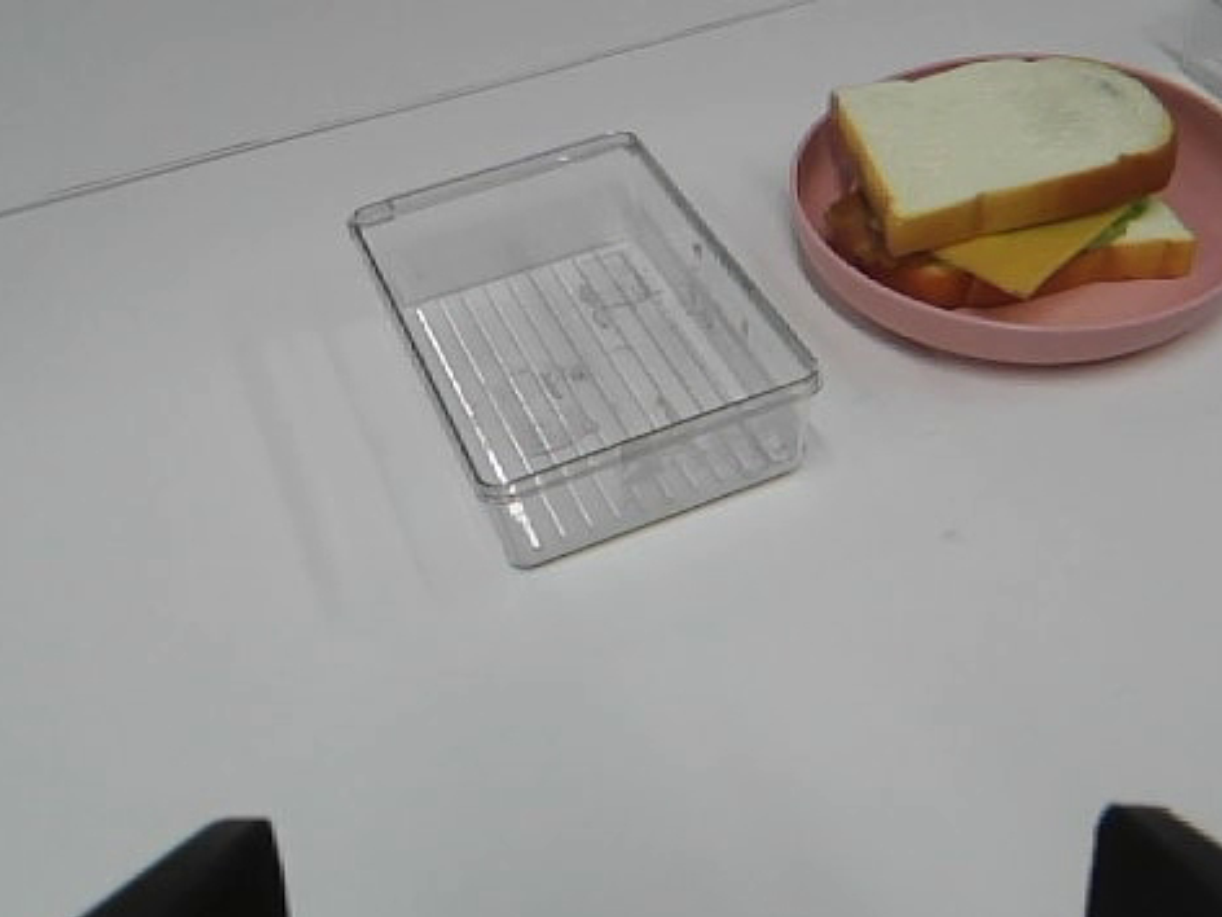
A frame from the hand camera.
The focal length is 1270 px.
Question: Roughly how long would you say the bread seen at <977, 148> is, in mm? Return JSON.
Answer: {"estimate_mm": 136}

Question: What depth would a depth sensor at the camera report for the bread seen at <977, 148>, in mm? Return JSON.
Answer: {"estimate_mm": 542}

